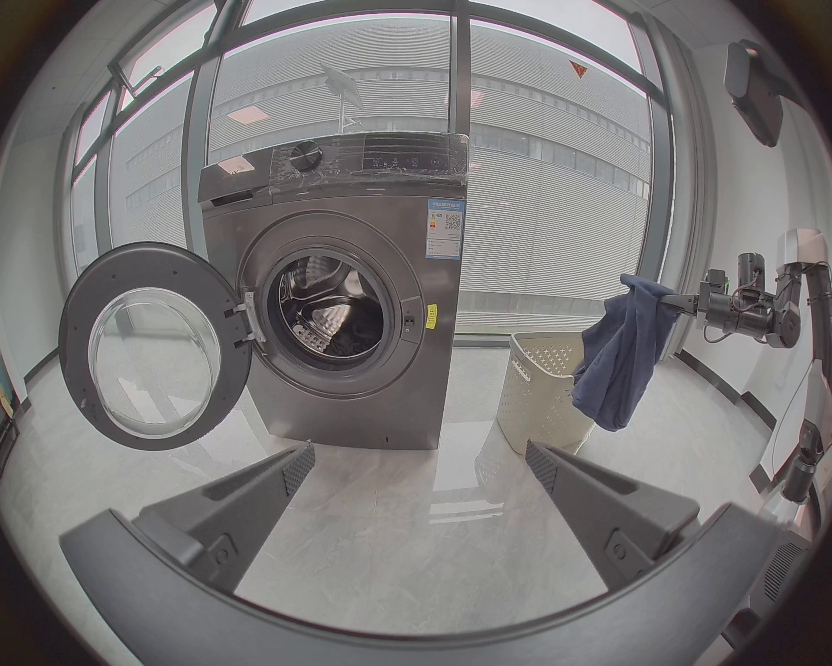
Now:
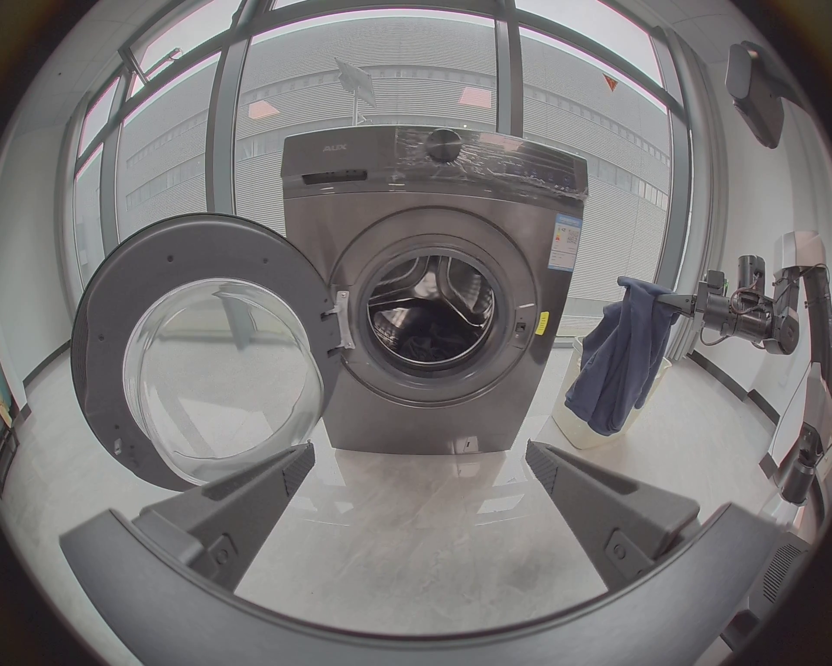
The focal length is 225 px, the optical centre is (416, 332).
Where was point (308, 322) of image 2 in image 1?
[214, 320]
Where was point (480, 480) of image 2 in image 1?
[399, 476]
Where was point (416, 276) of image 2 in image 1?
[340, 276]
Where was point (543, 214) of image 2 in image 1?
[411, 202]
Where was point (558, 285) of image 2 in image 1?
[443, 276]
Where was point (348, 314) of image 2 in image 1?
[256, 311]
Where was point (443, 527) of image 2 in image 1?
[350, 516]
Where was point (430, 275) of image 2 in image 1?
[353, 274]
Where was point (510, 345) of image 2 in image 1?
[403, 340]
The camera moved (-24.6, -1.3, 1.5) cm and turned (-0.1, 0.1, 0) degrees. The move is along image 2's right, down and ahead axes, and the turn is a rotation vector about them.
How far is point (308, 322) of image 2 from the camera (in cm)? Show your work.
Match in image 1: (214, 320)
Lens distortion: too large to triangulate
Depth ≈ 36.8 cm
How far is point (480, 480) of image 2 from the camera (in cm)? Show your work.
Match in image 1: (399, 476)
Lens distortion: too large to triangulate
Depth ≈ 59.2 cm
